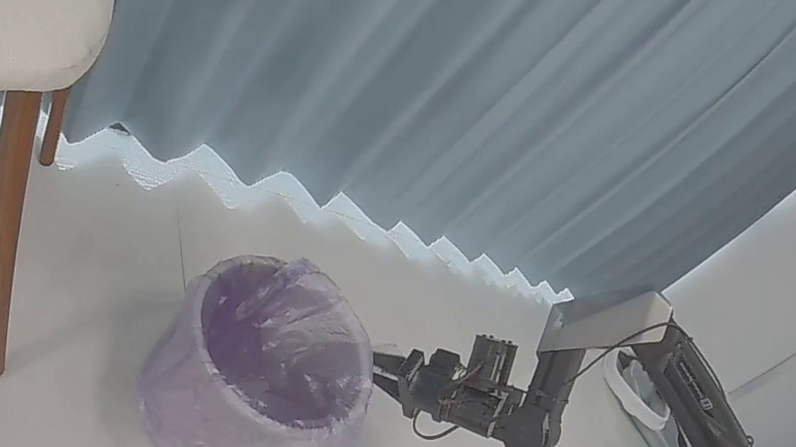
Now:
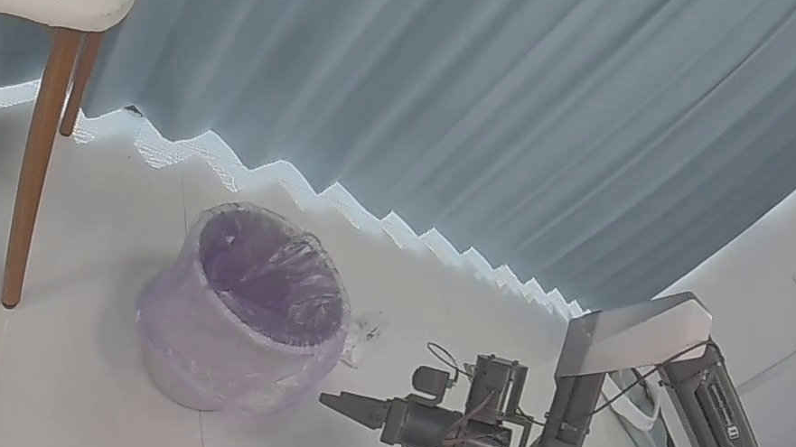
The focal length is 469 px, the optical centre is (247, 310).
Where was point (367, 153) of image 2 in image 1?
[373, 162]
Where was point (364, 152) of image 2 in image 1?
[370, 162]
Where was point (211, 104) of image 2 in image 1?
[204, 118]
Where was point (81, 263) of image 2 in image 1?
[70, 312]
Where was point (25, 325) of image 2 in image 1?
[12, 391]
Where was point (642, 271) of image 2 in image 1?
[653, 266]
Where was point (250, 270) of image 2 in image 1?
[256, 321]
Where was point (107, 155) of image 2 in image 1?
[93, 182]
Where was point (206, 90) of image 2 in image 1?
[198, 105]
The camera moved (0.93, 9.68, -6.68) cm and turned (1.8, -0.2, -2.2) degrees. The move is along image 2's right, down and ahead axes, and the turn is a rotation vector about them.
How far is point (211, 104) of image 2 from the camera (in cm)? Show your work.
Same point in image 1: (204, 118)
Lens distortion: too large to triangulate
Depth by eye ≈ 94.5 cm
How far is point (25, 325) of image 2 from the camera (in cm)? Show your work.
Same point in image 1: (12, 391)
Lens distortion: too large to triangulate
Depth by eye ≈ 66.6 cm
